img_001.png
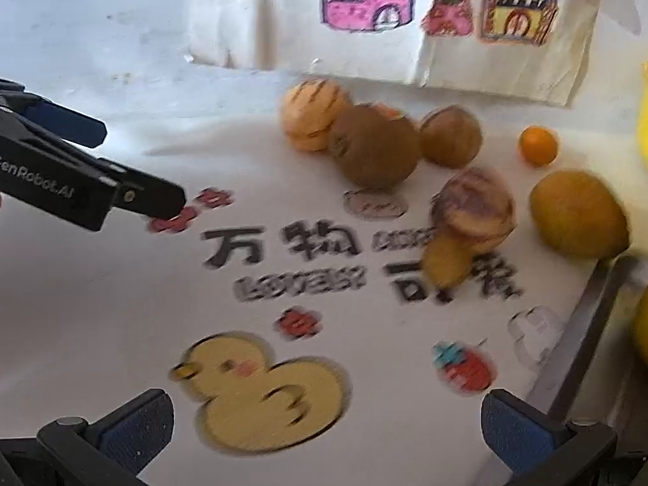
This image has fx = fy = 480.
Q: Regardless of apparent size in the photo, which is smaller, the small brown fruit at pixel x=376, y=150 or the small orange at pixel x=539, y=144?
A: The small orange
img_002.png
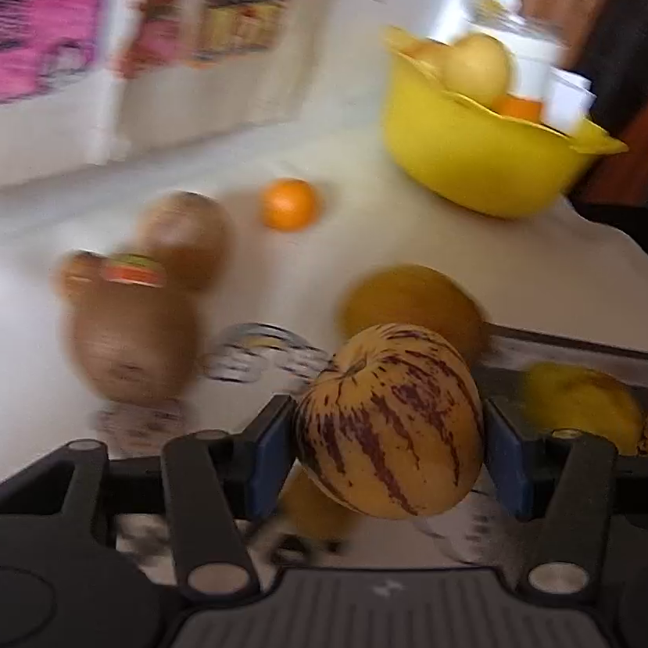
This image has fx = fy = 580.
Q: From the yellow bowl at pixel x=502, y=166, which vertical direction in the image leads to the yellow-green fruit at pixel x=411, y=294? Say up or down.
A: Down
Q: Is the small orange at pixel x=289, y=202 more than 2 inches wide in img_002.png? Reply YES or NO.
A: NO
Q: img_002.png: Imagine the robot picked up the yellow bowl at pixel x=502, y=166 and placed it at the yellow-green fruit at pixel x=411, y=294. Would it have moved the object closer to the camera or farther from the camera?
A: Closer
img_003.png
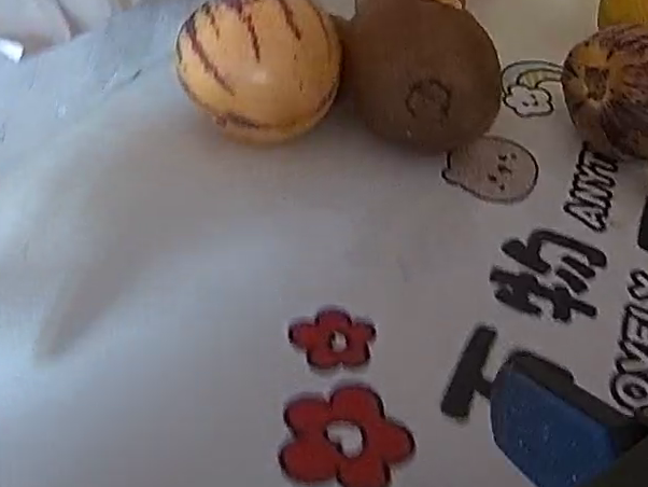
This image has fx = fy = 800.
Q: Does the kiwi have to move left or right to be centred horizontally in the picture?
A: Left
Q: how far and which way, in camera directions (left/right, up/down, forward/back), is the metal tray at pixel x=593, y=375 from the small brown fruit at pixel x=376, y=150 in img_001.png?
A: 4.1 inches to the right / 4.9 inches down / 2.8 inches back
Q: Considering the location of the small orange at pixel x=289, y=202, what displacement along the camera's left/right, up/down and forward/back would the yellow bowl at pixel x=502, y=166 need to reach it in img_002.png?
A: 5.6 inches to the left / 1.5 inches down / 3.4 inches back
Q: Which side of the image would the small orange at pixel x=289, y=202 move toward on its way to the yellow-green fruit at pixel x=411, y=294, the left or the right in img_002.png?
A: Right
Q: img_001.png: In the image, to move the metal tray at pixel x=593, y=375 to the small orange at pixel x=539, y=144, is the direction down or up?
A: Up
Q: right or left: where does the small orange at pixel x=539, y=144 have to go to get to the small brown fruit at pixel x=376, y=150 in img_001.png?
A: Left
